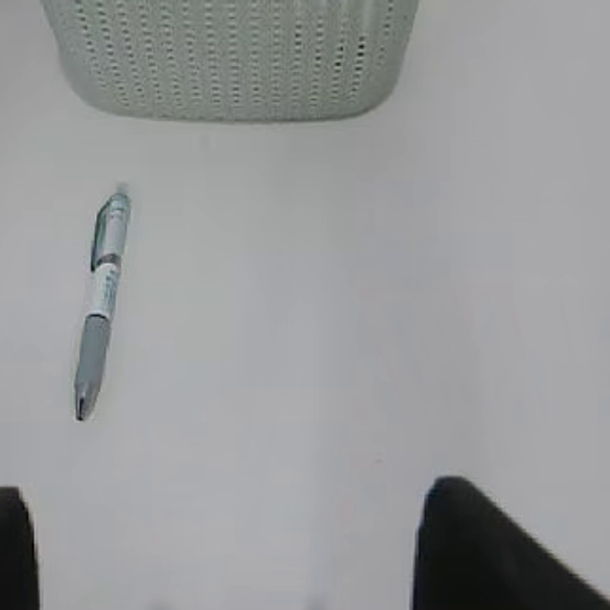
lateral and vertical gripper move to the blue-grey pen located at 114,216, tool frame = Left by 2 inches; down by 2 inches
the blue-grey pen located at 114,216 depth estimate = 18 inches
